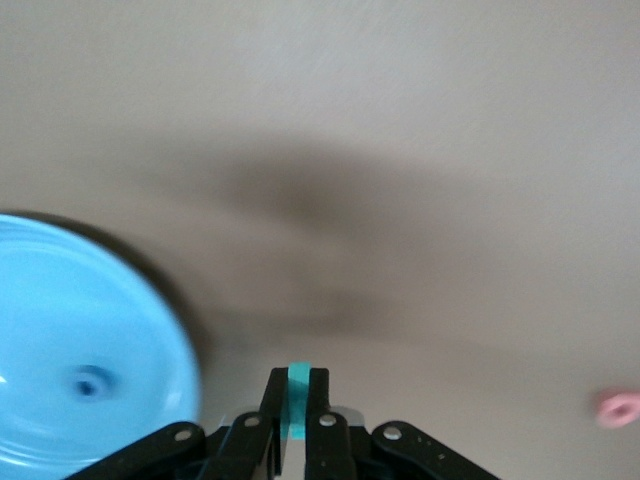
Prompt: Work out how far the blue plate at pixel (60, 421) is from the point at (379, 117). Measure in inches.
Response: 11.1 inches or so.

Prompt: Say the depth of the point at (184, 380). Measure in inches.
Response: Somewhere near 9.0 inches.

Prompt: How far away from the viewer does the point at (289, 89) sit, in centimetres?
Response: The camera is 19.8 centimetres from the point at (289, 89).

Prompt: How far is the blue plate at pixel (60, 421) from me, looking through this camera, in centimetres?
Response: Its depth is about 25.6 centimetres.

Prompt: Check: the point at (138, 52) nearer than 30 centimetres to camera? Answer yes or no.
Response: Yes.

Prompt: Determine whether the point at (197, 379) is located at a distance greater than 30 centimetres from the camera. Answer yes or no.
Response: No.

